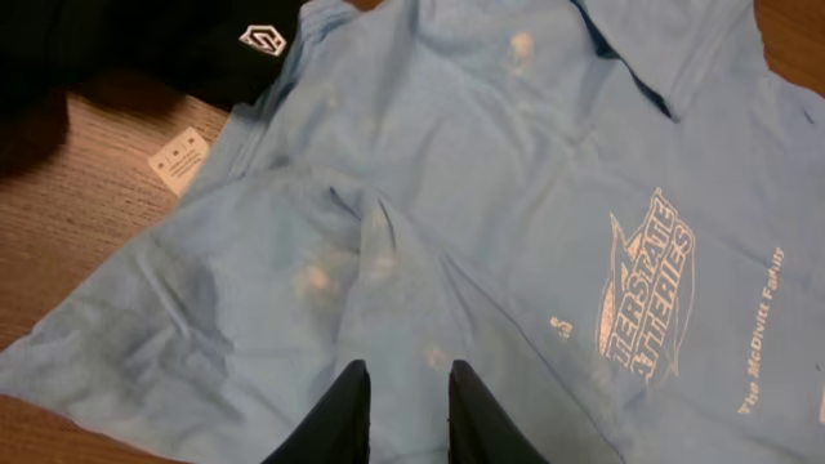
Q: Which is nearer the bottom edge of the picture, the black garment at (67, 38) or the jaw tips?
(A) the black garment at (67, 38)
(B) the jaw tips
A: (B)
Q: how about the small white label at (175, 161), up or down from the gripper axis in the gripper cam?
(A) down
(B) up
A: (B)
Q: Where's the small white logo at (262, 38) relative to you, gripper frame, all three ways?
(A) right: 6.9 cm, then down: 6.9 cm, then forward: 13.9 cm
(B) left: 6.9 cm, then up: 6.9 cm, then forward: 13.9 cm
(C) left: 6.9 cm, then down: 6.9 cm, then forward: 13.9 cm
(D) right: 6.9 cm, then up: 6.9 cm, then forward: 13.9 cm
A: (B)
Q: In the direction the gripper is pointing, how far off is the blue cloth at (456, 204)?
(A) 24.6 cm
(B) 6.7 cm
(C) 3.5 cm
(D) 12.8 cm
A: (D)
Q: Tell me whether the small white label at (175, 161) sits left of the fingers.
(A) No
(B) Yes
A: (B)
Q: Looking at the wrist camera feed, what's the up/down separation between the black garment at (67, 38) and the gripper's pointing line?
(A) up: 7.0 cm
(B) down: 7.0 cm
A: (A)
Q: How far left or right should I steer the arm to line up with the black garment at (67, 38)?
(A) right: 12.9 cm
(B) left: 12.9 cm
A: (B)
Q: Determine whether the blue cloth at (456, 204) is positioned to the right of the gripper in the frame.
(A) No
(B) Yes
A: (B)
